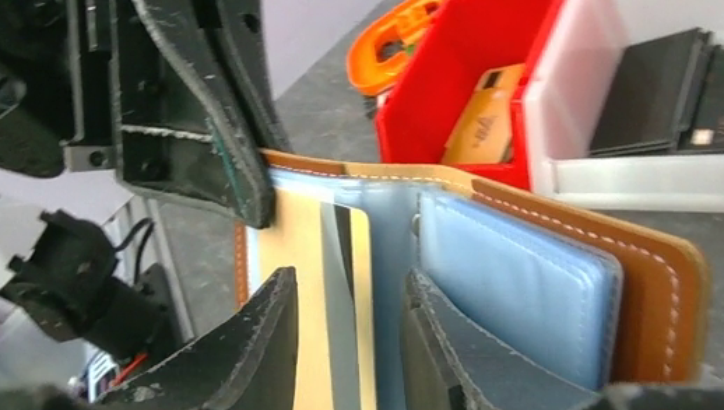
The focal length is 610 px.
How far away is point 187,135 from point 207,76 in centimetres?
2.3

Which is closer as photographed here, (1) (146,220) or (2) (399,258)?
(2) (399,258)

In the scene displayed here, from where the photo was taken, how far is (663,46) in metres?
0.413

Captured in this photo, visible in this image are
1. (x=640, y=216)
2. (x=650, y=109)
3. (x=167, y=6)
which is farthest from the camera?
(x=650, y=109)

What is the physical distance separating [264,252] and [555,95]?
247mm

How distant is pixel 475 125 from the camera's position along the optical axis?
481mm

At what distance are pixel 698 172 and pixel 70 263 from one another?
45.0cm

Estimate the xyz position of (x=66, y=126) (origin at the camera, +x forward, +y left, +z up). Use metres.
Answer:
(0.316, 0.156, 0.041)

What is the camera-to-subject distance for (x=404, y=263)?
0.146 m

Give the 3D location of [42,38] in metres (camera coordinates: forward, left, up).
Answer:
(0.286, 0.153, 0.080)

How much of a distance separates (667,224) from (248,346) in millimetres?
315

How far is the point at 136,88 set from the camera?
0.218m

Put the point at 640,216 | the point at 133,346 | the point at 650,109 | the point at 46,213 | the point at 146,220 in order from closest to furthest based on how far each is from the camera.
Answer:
the point at 640,216, the point at 650,109, the point at 46,213, the point at 133,346, the point at 146,220

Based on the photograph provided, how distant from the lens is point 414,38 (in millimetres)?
585

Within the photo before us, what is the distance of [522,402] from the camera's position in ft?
0.231

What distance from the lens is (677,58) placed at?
398 millimetres

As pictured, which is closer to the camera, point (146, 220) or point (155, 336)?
point (155, 336)

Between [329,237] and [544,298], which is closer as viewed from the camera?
[544,298]

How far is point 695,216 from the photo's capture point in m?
0.336

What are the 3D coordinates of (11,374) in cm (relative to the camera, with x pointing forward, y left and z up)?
(70.3, 41.4, -20.0)

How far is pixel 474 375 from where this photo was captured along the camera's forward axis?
0.082 metres

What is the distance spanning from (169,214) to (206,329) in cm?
23.9

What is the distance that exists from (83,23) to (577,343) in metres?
0.201
